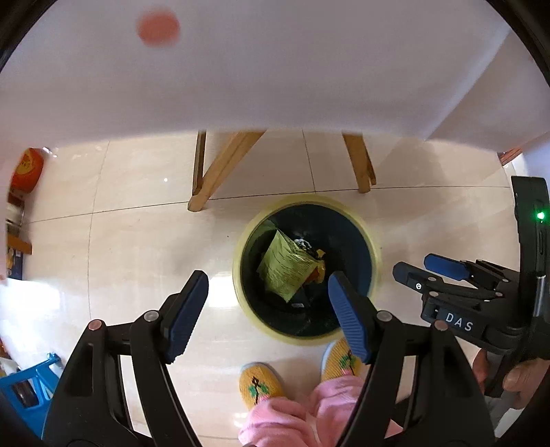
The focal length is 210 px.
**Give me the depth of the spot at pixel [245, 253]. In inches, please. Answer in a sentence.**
The spot at pixel [245, 253] lies at roughly 14 in from the camera.

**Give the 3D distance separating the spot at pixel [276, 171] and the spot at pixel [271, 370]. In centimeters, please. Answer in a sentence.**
The estimated distance from the spot at pixel [271, 370] to the spot at pixel [276, 171] is 58 cm.

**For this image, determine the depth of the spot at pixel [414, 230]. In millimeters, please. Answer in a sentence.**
From the viewpoint of this photo, the spot at pixel [414, 230] is 601 mm away.

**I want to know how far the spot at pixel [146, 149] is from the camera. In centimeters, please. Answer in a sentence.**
From the lens, the spot at pixel [146, 149] is about 66 cm away.

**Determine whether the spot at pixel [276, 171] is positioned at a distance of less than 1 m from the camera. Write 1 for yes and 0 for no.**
1

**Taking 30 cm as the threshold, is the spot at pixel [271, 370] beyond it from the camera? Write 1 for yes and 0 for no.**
1

